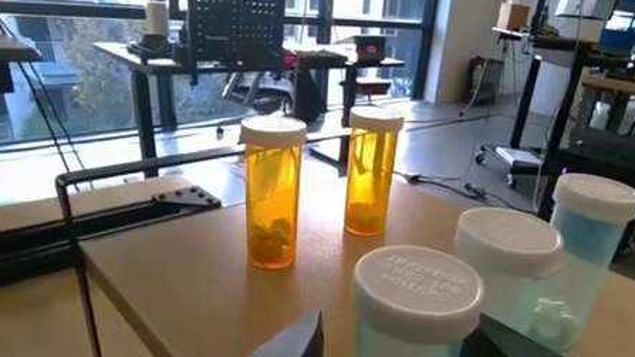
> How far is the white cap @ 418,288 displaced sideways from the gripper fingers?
Right 2 millimetres.
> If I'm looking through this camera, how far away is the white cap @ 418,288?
88 millimetres.
